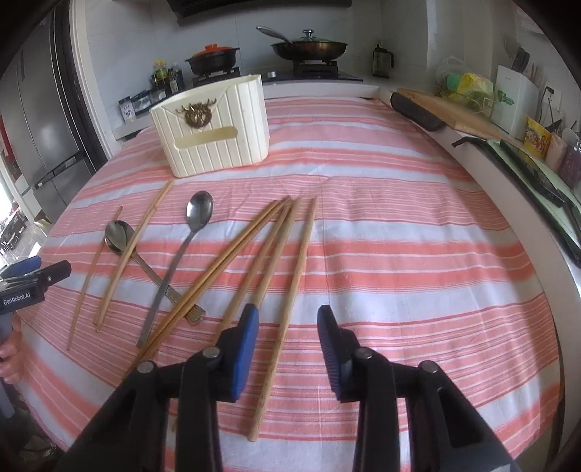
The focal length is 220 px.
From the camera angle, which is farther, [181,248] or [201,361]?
[181,248]

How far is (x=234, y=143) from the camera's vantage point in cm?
28.2

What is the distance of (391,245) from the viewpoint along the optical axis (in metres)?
0.20

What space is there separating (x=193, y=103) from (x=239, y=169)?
122 millimetres

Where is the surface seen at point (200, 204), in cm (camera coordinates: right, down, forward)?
(-9.6, -5.2, 23.3)

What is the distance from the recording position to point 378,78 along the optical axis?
2.408ft

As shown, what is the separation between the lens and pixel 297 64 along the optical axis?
67.8cm

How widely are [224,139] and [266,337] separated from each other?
0.26 m

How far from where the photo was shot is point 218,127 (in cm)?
26.0

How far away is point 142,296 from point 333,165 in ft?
0.93

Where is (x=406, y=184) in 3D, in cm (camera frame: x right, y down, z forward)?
(15.9, -8.7, 25.6)

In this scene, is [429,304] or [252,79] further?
[252,79]

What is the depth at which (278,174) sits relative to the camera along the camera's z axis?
0.939 ft

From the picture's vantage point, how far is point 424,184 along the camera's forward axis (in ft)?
0.84

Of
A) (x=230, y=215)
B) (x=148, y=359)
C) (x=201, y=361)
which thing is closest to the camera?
(x=201, y=361)

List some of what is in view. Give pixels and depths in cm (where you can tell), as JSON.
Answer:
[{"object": "cutting board", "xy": [453, 112], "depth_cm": 30.2}, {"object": "pan", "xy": [309, 45]}]

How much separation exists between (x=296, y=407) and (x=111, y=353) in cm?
16.9

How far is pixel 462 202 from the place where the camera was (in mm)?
229
